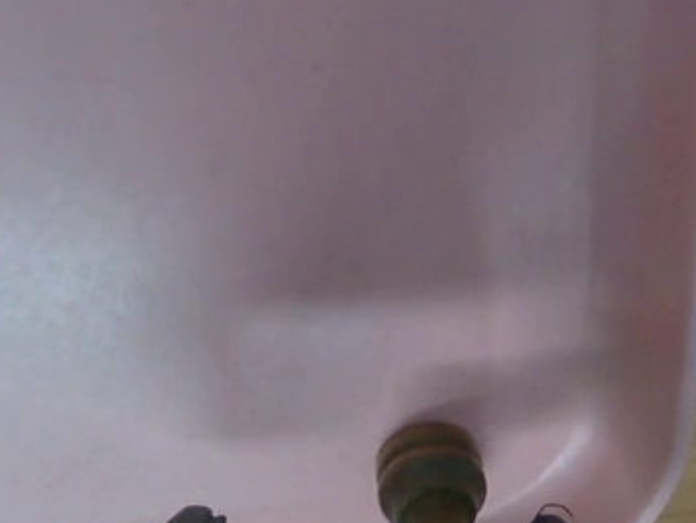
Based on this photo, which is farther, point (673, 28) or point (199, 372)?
point (199, 372)

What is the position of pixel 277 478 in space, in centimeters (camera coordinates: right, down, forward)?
(-1.0, 3.1, 11.3)

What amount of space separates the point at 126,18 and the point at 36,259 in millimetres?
32

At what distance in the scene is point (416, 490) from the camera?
103 millimetres

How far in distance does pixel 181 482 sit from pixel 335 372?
1.17 inches

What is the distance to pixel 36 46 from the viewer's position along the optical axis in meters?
0.08

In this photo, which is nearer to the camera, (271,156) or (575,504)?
(271,156)

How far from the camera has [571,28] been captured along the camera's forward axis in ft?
0.27

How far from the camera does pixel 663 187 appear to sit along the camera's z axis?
0.09 m

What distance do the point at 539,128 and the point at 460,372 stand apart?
35mm

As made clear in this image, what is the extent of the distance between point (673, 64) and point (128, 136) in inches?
2.34

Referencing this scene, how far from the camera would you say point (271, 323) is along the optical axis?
0.10 metres

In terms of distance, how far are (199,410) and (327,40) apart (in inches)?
2.08

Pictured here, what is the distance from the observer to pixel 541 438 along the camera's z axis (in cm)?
11.0

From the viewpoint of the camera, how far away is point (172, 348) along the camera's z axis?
3.97 inches

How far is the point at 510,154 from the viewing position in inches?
3.47

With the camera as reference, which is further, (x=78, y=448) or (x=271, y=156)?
(x=78, y=448)

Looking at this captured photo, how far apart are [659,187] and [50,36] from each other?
0.07 meters

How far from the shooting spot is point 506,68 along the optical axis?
8.3 cm

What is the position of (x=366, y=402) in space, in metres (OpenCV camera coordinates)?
(0.003, 0.019, 0.106)

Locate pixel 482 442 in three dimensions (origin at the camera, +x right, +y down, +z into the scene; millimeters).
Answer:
(19, 26, 110)
